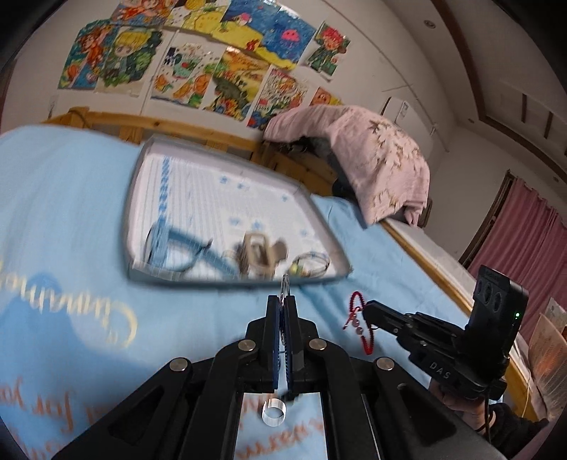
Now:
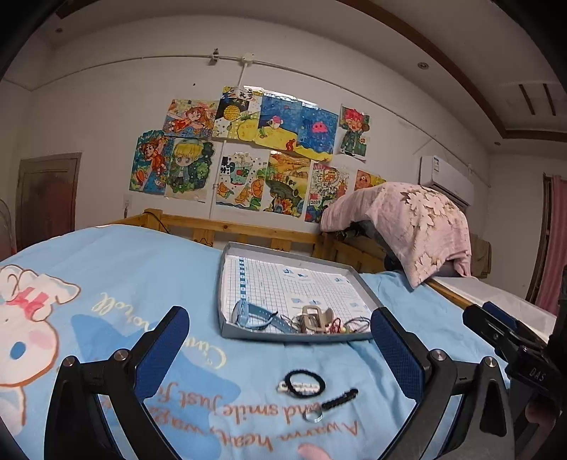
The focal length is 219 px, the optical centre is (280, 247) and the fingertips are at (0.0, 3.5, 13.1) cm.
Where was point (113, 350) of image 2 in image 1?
out of view
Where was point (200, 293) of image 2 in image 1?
[101, 212]
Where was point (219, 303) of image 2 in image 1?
[126, 227]
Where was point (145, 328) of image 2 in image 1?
[22, 291]
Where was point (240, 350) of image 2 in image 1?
[158, 306]
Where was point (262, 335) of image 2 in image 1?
[187, 281]
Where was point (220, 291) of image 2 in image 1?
[129, 207]
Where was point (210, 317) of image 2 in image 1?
[114, 250]
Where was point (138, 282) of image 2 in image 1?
[20, 201]
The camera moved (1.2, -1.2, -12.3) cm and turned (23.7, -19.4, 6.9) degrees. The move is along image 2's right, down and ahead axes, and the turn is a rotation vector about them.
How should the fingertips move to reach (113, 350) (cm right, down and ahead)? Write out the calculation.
In image 1: out of view, so can't triangulate
Estimated depth ≈ 16.8 cm
Right of the camera ≈ -18.3 cm
Down from the camera ≈ 11.4 cm
From the fingertips = (right, down, depth) − fingertips = (-18.3, 11.4, 16.8) − (0.0, 3.5, 13.1) = (-18.3, 7.9, 3.7) cm
Would closing now pinch that exact spot? no
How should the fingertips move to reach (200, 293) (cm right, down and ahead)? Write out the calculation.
In image 1: (101, 212)
Lens distortion: too large to triangulate
Estimated depth ≈ 34.7 cm
Right of the camera ≈ -13.5 cm
Down from the camera ≈ 7.9 cm
From the fingertips = (right, down, depth) − fingertips = (-13.5, 7.9, 34.7) − (0.0, 3.5, 13.1) = (-13.5, 4.4, 21.6) cm
Would closing now pinch that exact spot? no
